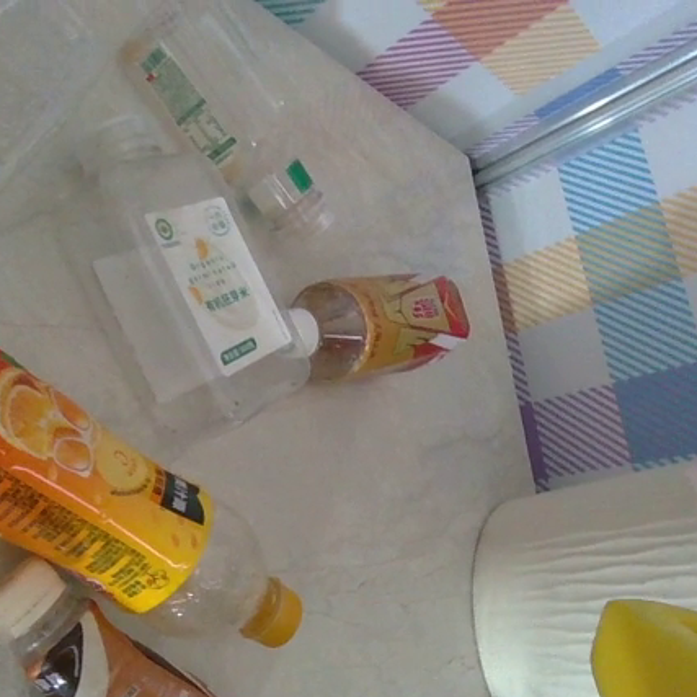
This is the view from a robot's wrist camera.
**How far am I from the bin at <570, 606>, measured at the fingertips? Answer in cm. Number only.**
43.7

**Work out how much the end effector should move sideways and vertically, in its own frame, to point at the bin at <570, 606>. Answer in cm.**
21.7 to the right and 26.3 down

